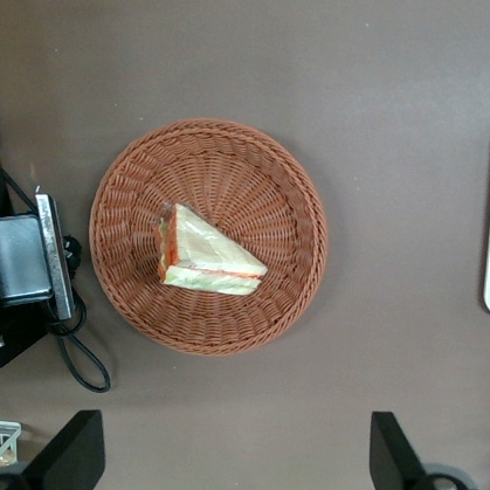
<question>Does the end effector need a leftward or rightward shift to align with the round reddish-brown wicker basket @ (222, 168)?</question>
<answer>Left.</answer>
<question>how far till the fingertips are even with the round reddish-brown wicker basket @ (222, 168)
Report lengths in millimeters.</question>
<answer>432 mm.</answer>
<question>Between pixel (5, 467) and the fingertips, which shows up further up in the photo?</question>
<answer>The fingertips.</answer>
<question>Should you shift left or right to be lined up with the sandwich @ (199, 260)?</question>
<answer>Left.</answer>
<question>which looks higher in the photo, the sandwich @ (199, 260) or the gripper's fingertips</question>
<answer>The sandwich @ (199, 260).</answer>
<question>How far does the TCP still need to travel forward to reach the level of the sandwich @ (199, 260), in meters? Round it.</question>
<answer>0.34 m.</answer>
